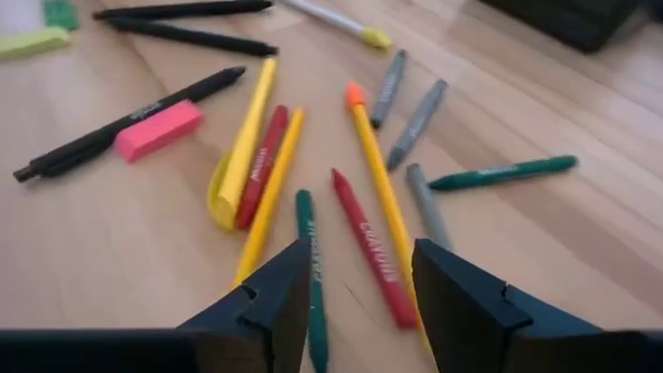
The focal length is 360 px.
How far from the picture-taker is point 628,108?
245 mm

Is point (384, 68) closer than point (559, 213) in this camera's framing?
No

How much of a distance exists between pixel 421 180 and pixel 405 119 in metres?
0.056

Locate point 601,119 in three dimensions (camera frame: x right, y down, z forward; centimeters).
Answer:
(17.8, -4.4, 23.7)

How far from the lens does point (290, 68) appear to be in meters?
0.262

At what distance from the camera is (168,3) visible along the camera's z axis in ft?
1.046

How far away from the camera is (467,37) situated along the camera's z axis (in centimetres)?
29.7

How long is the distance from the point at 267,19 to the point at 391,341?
269mm

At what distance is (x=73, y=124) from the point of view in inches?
8.69

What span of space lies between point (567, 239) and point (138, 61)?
29.5 cm

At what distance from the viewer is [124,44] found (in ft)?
0.912

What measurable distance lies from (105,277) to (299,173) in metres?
0.103

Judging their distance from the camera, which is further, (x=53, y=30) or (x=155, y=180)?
(x=53, y=30)

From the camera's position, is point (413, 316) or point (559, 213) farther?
point (559, 213)

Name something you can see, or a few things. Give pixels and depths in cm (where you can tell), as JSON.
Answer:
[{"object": "orange pencil", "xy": [377, 183], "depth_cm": 19.2}, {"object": "black pen", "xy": [128, 123], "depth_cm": 21.2}, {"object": "green crayon", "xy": [317, 311]}, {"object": "pink eraser", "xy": [158, 129], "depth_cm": 21.0}, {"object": "red crayon", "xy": [370, 255], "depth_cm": 16.6}]

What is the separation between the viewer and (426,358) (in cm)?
14.2

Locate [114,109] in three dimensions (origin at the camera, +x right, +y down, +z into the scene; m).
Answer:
(-0.137, -0.049, 0.231)

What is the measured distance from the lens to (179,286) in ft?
0.520
